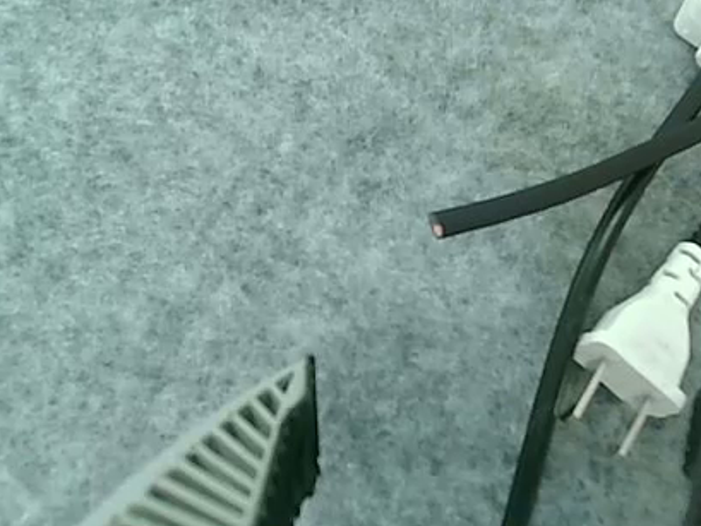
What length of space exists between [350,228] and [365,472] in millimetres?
46

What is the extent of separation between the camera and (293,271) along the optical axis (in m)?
0.149

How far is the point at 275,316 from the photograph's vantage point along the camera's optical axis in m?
0.149

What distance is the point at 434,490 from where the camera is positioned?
15.1 cm

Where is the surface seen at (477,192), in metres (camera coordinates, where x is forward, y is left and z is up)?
(0.155, -0.026, 0.014)

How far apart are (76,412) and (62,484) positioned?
0.013m

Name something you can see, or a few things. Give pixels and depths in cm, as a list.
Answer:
- white two-prong plug (636, 352): 14.2 cm

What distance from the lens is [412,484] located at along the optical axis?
150 millimetres

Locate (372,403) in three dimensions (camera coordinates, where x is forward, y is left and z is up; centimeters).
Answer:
(14.9, -0.4, -2.7)

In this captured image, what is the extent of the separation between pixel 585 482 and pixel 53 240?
112mm

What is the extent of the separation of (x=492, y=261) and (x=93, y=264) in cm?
7.5

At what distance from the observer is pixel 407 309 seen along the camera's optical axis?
150mm

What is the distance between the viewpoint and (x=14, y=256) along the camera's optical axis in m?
0.146

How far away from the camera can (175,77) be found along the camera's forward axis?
151 millimetres

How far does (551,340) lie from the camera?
153mm
